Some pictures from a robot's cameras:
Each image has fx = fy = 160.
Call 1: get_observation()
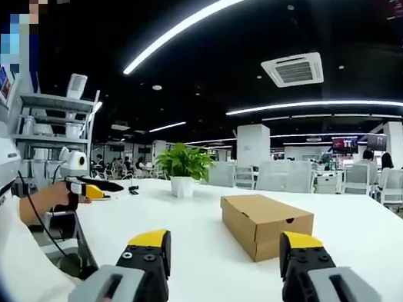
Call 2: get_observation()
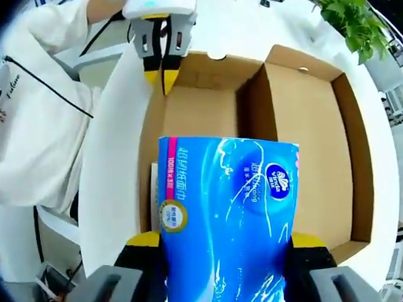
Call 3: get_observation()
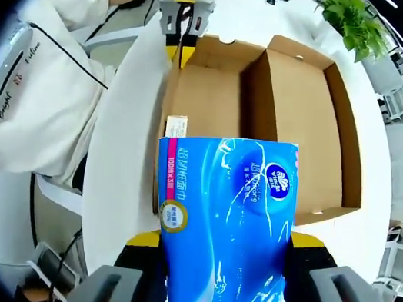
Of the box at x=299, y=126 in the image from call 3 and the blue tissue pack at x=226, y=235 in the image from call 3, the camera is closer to the blue tissue pack.
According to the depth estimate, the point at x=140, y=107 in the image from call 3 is 28.4 cm from the camera.
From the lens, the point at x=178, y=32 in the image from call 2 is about 16.4 cm away.
